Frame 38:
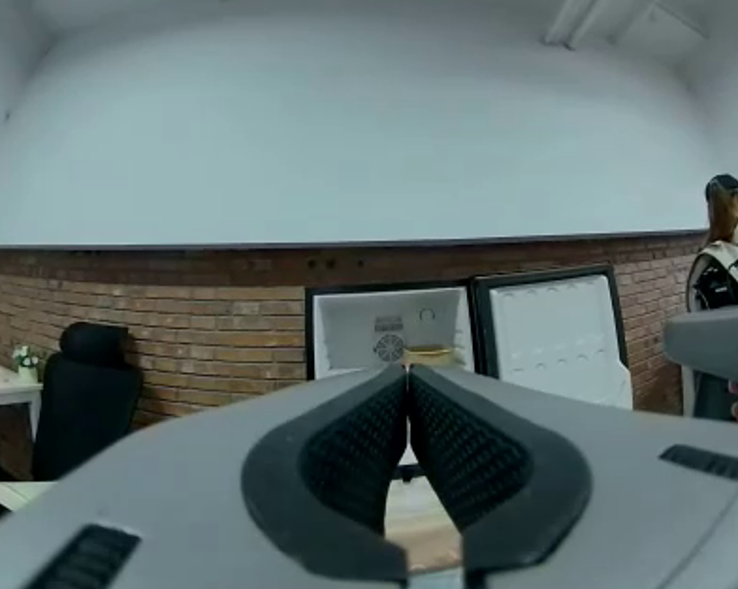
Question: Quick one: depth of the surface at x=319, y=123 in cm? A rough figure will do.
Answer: 107

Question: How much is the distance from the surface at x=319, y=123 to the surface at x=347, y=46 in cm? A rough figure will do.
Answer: 55

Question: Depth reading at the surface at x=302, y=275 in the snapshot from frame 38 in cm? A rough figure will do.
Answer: 115

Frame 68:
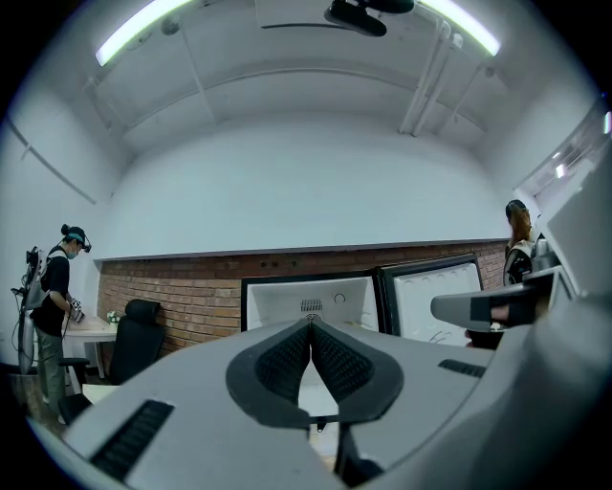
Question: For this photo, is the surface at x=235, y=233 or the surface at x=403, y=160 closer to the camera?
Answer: surface at x=235, y=233

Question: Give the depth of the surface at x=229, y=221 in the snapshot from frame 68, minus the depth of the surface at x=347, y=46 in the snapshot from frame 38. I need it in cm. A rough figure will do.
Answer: -27

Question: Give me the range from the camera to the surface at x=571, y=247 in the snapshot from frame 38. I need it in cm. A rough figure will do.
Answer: 118

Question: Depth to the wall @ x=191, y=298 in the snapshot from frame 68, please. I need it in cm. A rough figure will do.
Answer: 79

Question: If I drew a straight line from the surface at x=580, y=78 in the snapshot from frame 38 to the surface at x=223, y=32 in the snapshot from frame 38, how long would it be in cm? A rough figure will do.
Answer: 223

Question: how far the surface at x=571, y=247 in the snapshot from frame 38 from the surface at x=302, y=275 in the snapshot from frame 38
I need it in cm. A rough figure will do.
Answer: 127

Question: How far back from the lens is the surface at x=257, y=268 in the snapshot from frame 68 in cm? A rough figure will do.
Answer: 88

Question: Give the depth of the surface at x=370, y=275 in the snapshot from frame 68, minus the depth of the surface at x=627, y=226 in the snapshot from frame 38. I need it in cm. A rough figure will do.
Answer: -64

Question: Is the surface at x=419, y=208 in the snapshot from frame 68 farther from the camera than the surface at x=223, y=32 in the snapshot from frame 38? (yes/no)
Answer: No

